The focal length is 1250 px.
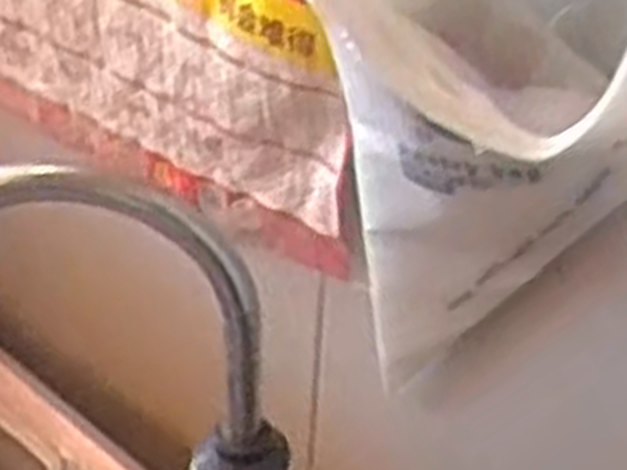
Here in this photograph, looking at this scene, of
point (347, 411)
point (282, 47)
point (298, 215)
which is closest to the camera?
point (282, 47)

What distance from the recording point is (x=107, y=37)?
2.811ft

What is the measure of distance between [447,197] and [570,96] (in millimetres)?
120

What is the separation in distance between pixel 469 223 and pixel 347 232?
4.89 inches

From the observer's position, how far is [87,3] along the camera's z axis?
0.85 meters

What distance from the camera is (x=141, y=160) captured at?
2.975 ft

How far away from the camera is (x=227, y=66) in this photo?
30.80 inches

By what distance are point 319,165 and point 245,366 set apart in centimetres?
14.7

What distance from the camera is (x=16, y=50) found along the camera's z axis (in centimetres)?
92.7

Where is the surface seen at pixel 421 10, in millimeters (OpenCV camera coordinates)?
(55, -115, 635)

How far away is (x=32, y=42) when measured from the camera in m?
0.91

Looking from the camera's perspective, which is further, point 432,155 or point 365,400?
point 365,400

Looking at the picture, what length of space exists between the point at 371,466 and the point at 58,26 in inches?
15.35

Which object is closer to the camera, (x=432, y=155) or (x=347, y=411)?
(x=432, y=155)

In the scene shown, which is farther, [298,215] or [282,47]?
[298,215]

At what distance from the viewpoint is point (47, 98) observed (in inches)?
36.75

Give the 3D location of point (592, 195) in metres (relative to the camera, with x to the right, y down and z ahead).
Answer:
(0.143, -0.020, 0.634)

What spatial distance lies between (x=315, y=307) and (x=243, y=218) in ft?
0.26

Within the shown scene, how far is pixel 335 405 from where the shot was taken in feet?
3.03

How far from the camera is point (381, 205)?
2.366 feet

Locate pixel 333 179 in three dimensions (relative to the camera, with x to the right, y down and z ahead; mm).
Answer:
(13, -35, 788)

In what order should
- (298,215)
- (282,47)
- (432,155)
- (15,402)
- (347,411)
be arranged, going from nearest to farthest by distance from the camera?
1. (432,155)
2. (282,47)
3. (298,215)
4. (347,411)
5. (15,402)

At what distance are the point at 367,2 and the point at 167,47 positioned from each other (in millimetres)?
271
